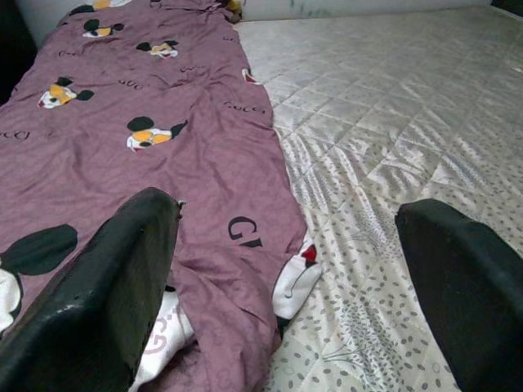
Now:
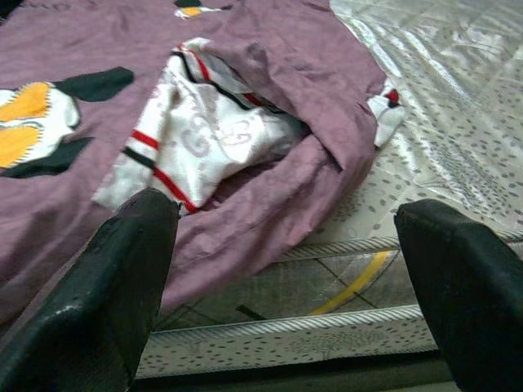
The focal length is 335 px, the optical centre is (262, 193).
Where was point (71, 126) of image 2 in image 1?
[12, 314]
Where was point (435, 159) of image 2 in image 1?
[345, 324]
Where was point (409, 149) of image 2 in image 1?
[322, 310]
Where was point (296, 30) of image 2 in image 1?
[234, 165]
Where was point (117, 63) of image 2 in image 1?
[65, 216]
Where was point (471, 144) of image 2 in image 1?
[379, 300]
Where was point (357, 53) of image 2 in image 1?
[283, 201]
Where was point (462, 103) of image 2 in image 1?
[379, 245]
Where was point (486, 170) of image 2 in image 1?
[389, 334]
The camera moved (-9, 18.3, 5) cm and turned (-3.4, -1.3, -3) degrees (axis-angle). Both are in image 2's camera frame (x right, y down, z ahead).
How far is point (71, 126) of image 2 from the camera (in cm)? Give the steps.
Same point in image 1: (12, 314)
Lens distortion: small
Corrected for the turn = (12, 314) rotated by (3.4, 1.3, 3) degrees = (23, 278)
Parallax in y = 278 - 126 = 152 px
Pixels from centre = 278 - 193 = 85 px
Depth = (focal length * move down - pixels from centre * move ahead) / parallax = (335 * 18.3 - 85 * 5) / 152 = (6130.5 - 425) / 152 = 5705.5 / 152 = 37.5 cm
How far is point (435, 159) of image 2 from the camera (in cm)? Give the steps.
Same point in image 1: (345, 324)
Lens distortion: small
Corrected for the turn = (345, 324) rotated by (3.4, 1.3, 3) degrees = (345, 306)
Parallax in y = 306 - 159 = 147 px
Pixels from centre = 306 - 193 = 113 px
Depth = (focal length * move down - pixels from centre * move ahead) / parallax = (335 * 18.3 - 113 * 5) / 147 = (6130.5 - 565) / 147 = 5565.5 / 147 = 37.9 cm
